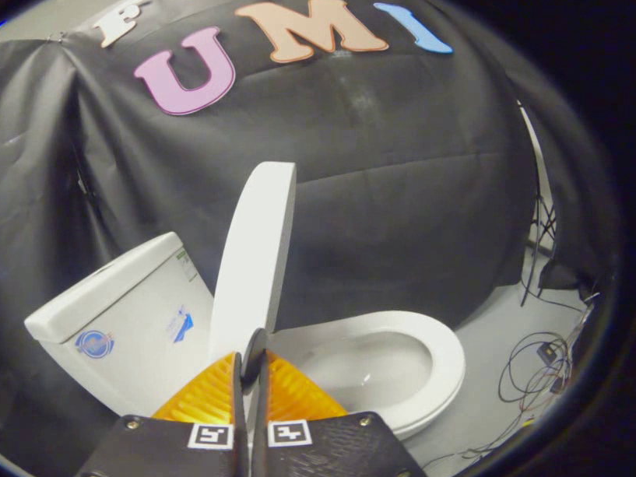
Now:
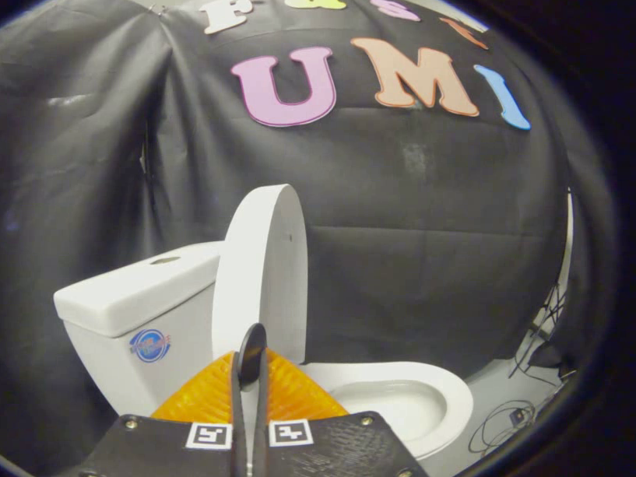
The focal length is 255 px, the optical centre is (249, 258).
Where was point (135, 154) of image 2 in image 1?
[72, 179]
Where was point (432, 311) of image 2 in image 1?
[402, 251]
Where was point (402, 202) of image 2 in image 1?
[330, 150]
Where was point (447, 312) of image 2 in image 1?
[418, 249]
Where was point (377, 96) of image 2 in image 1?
[273, 55]
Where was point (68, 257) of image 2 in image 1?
[40, 289]
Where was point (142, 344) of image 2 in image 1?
[87, 344]
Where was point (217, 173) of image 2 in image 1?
[151, 173]
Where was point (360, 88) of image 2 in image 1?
[255, 53]
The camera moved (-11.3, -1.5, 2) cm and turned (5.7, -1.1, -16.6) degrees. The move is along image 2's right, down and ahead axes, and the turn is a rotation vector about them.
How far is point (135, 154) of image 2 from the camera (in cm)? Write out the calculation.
Match in image 1: (72, 179)
Lens distortion: too large to triangulate
Depth ≈ 62.2 cm
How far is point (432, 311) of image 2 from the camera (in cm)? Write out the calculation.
Match in image 1: (402, 251)
Lens distortion: too large to triangulate
Depth ≈ 59.1 cm
